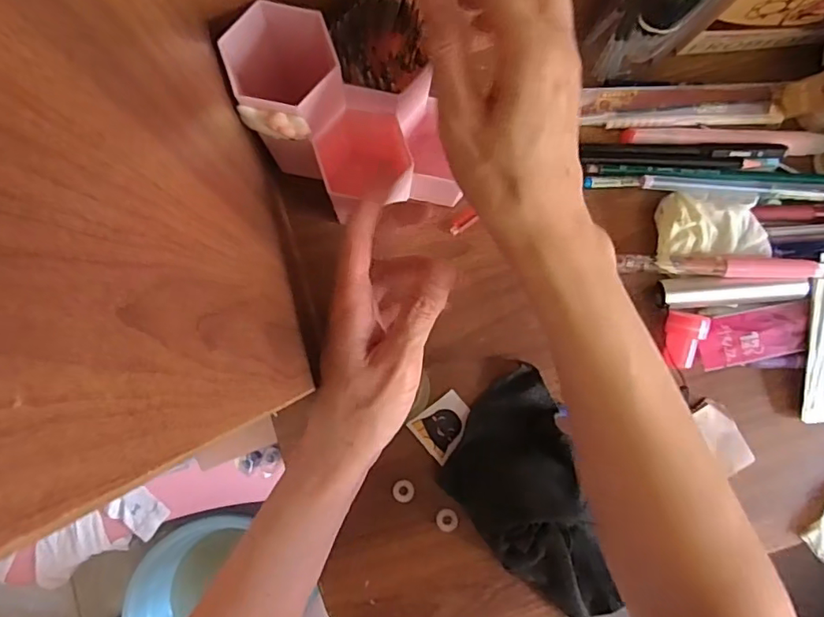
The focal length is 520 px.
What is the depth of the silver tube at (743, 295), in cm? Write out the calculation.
Edge pixels: (659, 293), (808, 293)
True size: about 10.0 cm
Size in pixels = 808 - 659 = 149 px
Distance from the camera = focal length * true size / size in pixels = 520 * 10.0 / 149 = 34.9 cm
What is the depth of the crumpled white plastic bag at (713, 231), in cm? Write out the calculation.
Edge pixels: (657, 239), (768, 234)
True size: about 7.6 cm
Size in pixels = sqrt((768 - 657)^2 + (239 - 234)^2) = 111 px
Distance from the camera = focal length * true size / size in pixels = 520 * 7.6 / 111 = 35.6 cm
